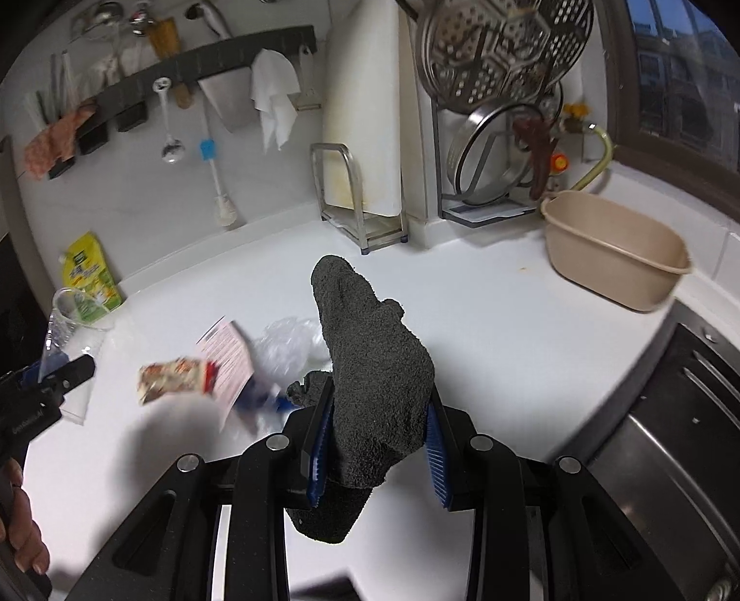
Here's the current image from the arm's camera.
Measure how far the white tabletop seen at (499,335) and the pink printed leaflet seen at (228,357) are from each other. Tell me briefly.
About 27.3 cm.
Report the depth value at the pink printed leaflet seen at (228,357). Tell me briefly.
It's about 27.2 cm away.
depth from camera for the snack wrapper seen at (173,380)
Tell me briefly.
About 24.2 cm.
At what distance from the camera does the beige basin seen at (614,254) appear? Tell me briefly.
24.0 cm.
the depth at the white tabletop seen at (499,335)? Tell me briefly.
Estimated at 27.7 cm.
